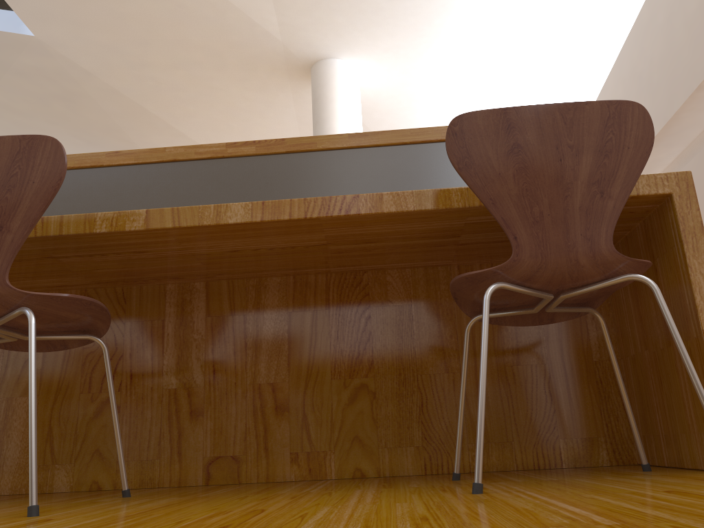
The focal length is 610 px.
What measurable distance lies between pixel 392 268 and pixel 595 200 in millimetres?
702

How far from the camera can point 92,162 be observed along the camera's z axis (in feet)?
6.37

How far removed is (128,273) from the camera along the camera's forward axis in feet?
5.40

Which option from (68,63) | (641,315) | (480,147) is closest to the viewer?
(480,147)

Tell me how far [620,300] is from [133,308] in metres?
1.35

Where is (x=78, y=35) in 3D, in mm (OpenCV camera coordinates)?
(-2320, -1941, 5177)

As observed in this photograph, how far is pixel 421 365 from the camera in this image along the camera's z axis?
1.66 meters

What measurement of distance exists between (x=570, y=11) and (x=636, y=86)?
1608 millimetres

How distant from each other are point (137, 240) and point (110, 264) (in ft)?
0.69

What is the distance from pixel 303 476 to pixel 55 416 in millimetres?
711

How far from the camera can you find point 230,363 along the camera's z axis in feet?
5.56

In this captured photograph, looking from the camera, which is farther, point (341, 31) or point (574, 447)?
point (341, 31)

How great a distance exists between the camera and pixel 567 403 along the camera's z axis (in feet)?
5.27

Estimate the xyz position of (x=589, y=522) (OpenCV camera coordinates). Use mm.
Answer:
(235, 256, 604)

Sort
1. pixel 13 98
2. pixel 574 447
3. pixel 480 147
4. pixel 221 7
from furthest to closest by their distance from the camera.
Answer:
pixel 13 98, pixel 221 7, pixel 574 447, pixel 480 147

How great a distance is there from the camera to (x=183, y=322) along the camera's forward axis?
174cm

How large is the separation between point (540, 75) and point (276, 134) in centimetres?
285

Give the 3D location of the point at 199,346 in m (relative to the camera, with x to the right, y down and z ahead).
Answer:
(-0.43, 0.23, 1.71)

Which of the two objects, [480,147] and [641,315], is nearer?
[480,147]

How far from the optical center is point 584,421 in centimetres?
159

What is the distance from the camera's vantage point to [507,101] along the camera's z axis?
224 inches

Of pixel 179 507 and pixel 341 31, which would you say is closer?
pixel 179 507

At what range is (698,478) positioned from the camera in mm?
1045
